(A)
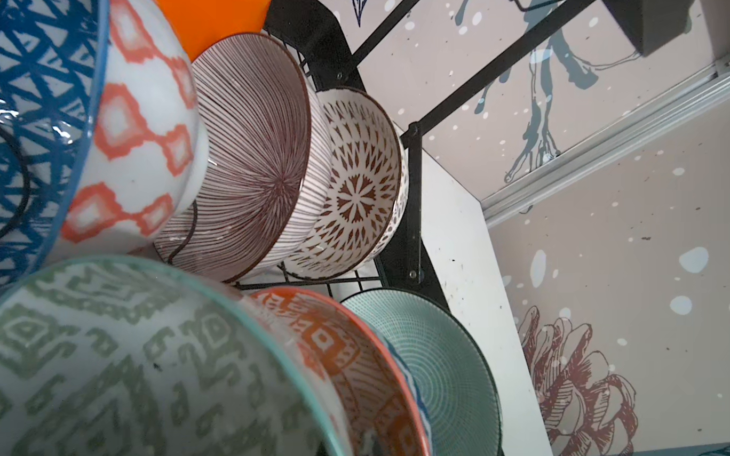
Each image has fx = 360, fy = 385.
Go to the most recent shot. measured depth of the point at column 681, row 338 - 480 millimeters
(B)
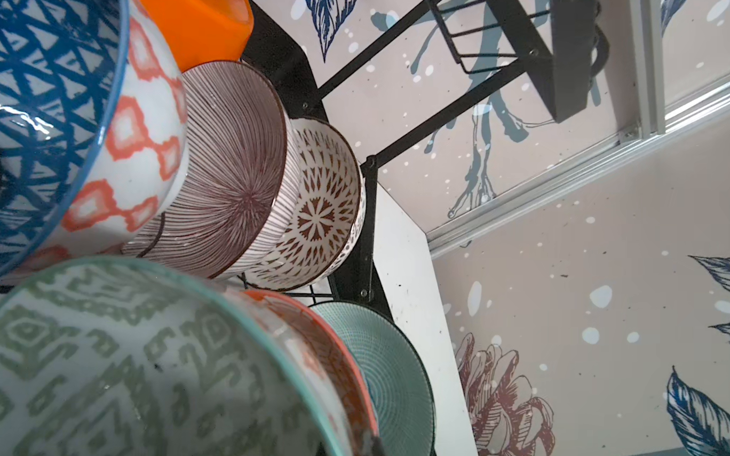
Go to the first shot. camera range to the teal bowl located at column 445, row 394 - 180 millimeters
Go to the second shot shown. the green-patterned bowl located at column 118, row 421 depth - 119 millimeters
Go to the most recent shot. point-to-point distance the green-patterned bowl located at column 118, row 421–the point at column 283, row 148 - 119 millimeters
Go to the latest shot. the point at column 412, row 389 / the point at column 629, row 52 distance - 598 millimeters
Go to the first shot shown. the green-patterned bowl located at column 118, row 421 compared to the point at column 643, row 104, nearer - The green-patterned bowl located at column 118, row 421
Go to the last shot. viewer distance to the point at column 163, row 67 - 120 millimeters
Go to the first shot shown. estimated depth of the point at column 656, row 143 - 598 millimeters
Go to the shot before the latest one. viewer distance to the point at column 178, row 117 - 111 millimeters
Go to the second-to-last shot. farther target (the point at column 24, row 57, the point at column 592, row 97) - The point at column 592, row 97
